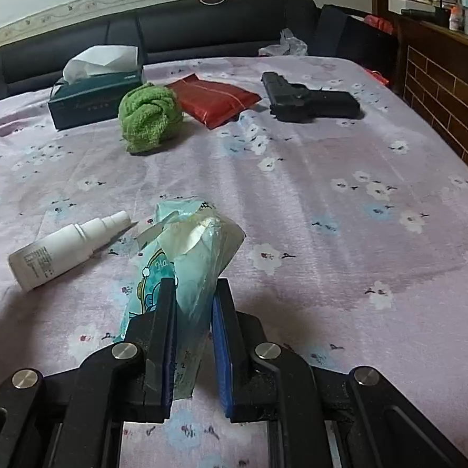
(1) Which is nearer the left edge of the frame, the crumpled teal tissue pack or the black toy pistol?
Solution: the crumpled teal tissue pack
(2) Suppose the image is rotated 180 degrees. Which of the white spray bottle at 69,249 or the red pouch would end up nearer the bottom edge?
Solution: the red pouch
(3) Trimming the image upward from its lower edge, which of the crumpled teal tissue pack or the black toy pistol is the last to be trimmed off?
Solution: the black toy pistol
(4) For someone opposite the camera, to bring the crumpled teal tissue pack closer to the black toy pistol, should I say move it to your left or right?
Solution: left
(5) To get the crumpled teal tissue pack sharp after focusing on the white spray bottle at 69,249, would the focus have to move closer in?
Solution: yes
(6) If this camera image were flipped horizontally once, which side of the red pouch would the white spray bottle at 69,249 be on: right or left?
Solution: right
